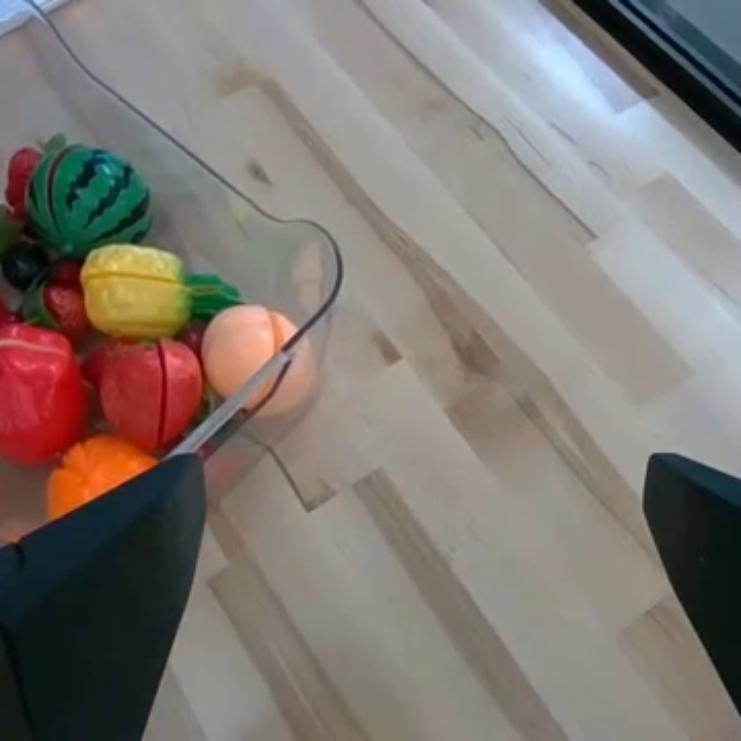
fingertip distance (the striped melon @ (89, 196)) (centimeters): 29.0
